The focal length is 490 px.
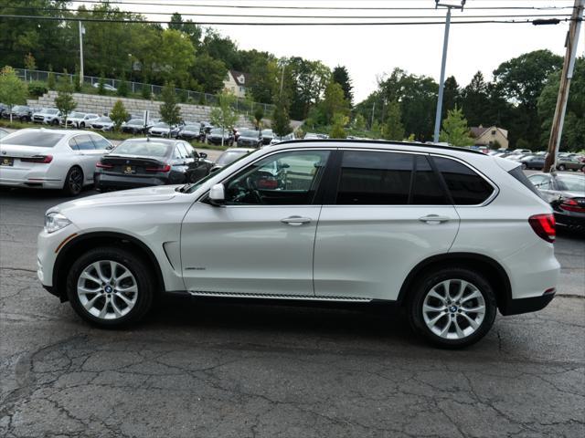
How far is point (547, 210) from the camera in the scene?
169 inches

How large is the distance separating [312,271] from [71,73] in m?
80.1

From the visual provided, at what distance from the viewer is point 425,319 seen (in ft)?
14.1

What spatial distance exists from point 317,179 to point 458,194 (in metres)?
1.25

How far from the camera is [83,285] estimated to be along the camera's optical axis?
14.5 ft

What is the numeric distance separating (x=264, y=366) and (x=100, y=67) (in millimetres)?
79524

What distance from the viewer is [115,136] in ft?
121

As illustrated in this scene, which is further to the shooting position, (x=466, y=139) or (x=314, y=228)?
(x=466, y=139)

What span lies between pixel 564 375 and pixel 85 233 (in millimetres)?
4241

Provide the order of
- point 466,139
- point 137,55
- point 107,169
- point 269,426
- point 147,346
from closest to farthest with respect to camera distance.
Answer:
point 269,426 → point 147,346 → point 107,169 → point 466,139 → point 137,55

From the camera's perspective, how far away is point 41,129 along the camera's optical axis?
11641mm

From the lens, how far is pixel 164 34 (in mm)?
78125

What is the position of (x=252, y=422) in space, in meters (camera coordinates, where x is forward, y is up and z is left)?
(3.11, -1.30, 0.25)

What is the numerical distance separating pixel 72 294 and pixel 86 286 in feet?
0.44

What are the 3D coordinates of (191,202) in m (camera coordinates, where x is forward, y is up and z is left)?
(4.34, 0.15, 0.90)

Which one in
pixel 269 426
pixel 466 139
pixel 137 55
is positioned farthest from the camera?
pixel 137 55

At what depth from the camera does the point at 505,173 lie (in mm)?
4367

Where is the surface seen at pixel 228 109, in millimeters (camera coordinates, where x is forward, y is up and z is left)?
(41000, 9186, 5420)

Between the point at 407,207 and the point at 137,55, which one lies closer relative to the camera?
the point at 407,207

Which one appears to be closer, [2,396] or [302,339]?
[2,396]

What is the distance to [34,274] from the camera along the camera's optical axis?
6.04m

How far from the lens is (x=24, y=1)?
74.8 meters

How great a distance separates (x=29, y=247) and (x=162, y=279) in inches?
165
